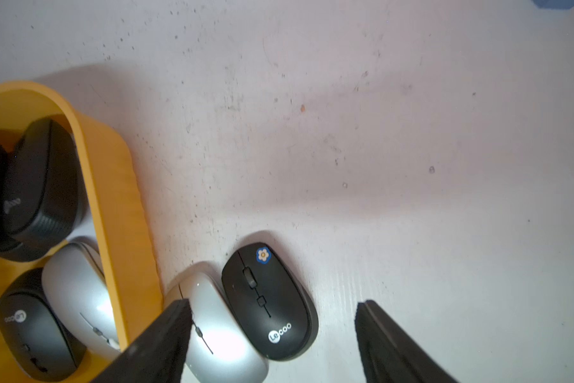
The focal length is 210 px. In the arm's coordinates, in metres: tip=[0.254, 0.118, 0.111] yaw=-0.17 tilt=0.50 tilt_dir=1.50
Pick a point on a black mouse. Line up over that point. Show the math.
Black mouse: pixel (269, 301)
Going straight down, the gripper lands at: (286, 252)
Error right in the image ≈ -0.012 m
Error up in the image ≈ -0.030 m
Image right, in the arm's axes = (cos(yaw), sin(yaw)) = (cos(-0.17), sin(-0.17)) = (0.986, -0.169)
Image up, in the arm's axes = (-sin(yaw), cos(yaw)) = (0.169, 0.986)
Move = error right × image right + error up × image up = -0.012 × (0.986, -0.169) + (-0.030) × (0.169, 0.986) = (-0.017, -0.028) m
Goal = tip + move = (0.254, 0.118) + (-0.017, -0.028) = (0.237, 0.090) m
Length of the move = √((-0.017)² + (-0.028)²) = 0.033 m
Lined up before the move (within 0.02 m)? 0.033 ≥ 0.02, so no
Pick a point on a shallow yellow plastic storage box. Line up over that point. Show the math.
Shallow yellow plastic storage box: pixel (125, 245)
Going straight down, the gripper lands at: (286, 252)
Error right in the image ≈ -0.123 m
Error up in the image ≈ 0.012 m
Image right, in the arm's axes = (cos(yaw), sin(yaw)) = (cos(-0.17), sin(-0.17)) = (0.986, -0.169)
Image up, in the arm's axes = (-sin(yaw), cos(yaw)) = (0.169, 0.986)
Move = error right × image right + error up × image up = -0.123 × (0.986, -0.169) + 0.012 × (0.169, 0.986) = (-0.119, 0.033) m
Goal = tip + move = (0.254, 0.118) + (-0.119, 0.033) = (0.135, 0.151) m
Length of the move = √((-0.119)² + 0.033²) = 0.123 m
Lined up before the move (within 0.02 m)? 0.123 ≥ 0.02, so no
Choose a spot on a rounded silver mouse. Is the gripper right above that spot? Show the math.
Rounded silver mouse: pixel (72, 275)
Going straight down, the gripper lands at: (286, 252)
Error right in the image ≈ -0.174 m
Error up in the image ≈ -0.014 m
Image right, in the arm's axes = (cos(yaw), sin(yaw)) = (cos(-0.17), sin(-0.17)) = (0.986, -0.169)
Image up, in the arm's axes = (-sin(yaw), cos(yaw)) = (0.169, 0.986)
Move = error right × image right + error up × image up = -0.174 × (0.986, -0.169) + (-0.014) × (0.169, 0.986) = (-0.174, 0.016) m
Goal = tip + move = (0.254, 0.118) + (-0.174, 0.016) = (0.080, 0.134) m
Length of the move = √((-0.174)² + 0.016²) = 0.175 m
Lined up (within 0.02 m)? 0.175 ≥ 0.02, so no
